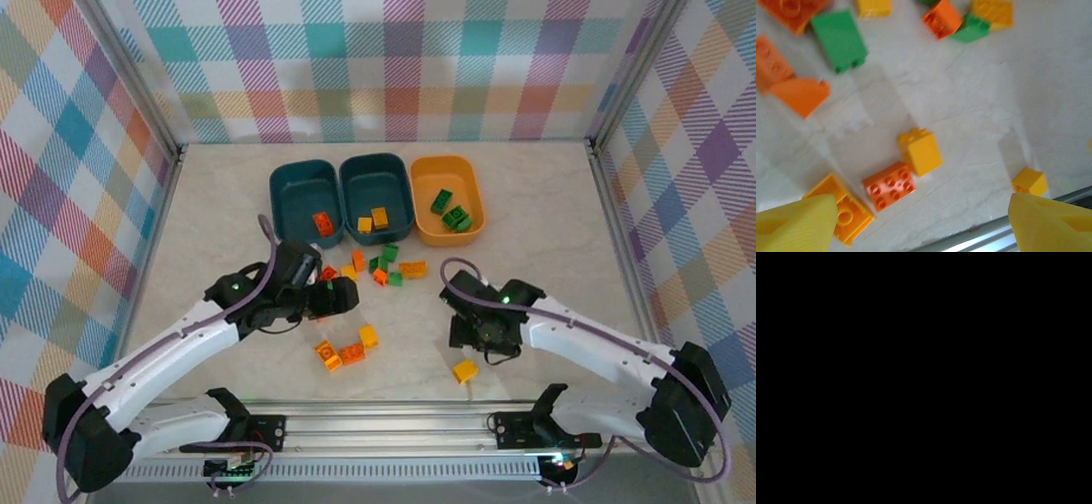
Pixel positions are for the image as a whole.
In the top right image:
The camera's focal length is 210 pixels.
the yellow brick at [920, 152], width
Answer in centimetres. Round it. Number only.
4
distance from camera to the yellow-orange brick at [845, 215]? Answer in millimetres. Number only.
173
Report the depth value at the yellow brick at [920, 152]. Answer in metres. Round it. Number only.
0.21
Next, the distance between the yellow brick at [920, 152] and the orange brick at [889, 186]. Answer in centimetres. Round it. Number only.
5
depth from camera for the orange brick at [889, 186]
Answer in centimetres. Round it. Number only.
21
